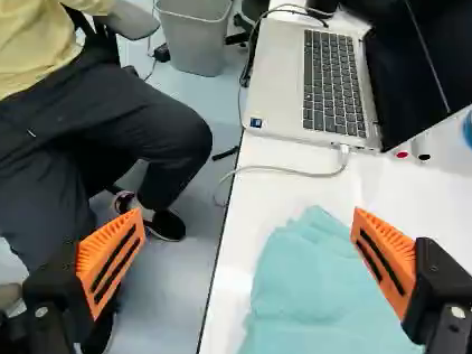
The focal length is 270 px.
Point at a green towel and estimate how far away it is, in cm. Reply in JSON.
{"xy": [326, 350], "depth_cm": 25.4}
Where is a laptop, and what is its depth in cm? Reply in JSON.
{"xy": [460, 36], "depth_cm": 35.9}
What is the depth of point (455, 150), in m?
0.445
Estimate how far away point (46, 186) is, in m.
0.538
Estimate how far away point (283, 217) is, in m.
0.354
